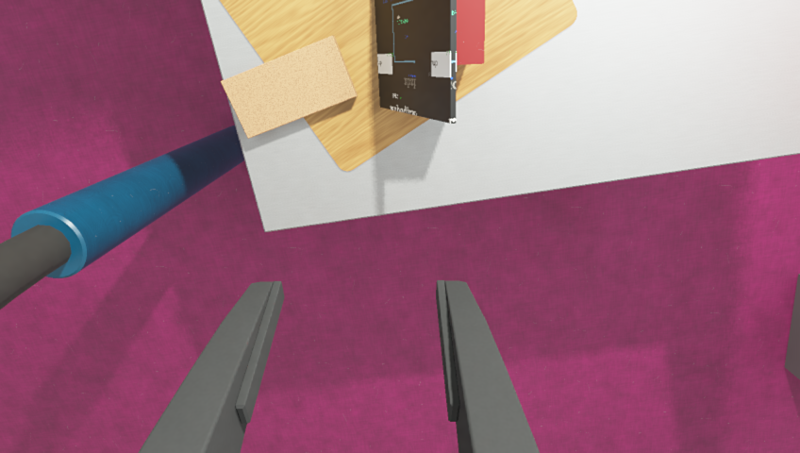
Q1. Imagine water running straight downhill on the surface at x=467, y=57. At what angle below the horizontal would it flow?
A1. 0 degrees

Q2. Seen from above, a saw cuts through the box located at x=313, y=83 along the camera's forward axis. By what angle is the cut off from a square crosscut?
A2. 20 degrees

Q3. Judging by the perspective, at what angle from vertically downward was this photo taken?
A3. 20 degrees

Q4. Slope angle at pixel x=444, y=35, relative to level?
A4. 66 degrees

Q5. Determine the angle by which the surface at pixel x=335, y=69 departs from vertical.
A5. 90 degrees

